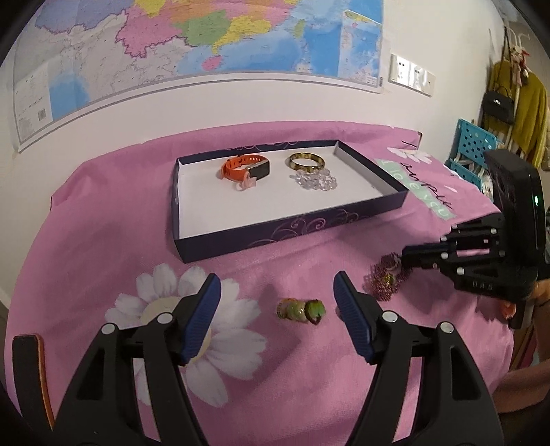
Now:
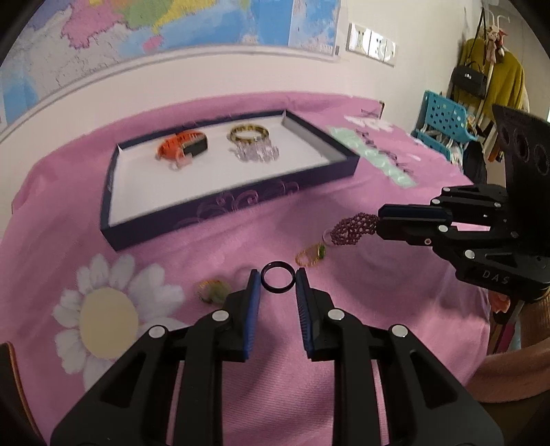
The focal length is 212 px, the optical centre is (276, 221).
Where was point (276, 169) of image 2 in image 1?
[337, 199]
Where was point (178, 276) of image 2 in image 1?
[253, 291]
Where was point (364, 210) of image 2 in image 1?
[412, 240]
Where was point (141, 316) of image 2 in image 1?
[213, 326]
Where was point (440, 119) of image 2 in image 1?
[472, 148]
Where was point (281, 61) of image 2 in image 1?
[331, 91]
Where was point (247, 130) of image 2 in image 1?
[303, 158]
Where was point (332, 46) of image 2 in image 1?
[376, 77]
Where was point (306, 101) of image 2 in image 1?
[354, 131]
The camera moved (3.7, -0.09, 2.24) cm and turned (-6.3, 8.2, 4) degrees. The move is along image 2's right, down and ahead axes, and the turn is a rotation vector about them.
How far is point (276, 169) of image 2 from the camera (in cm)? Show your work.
In image 1: (337, 199)
Lens distortion: small
Corrected for the turn = (337, 199) rotated by (6.3, -8.2, -4) degrees = (304, 173)
Disparity in x = 304 − 276 = 28 px
Pixels from centre = 304 − 276 = 28 px
Depth = (focal length × move right − pixels from centre × move ahead) / disparity = (212 × 3.7 − 28 × 2.24) / 28 = (784.4 − 62.72) / 28 = 721.68 / 28 = 25.8 cm
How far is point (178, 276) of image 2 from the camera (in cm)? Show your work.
In image 1: (253, 291)
Lens distortion: too large to triangulate
Estimated depth ≈ 15.0 cm
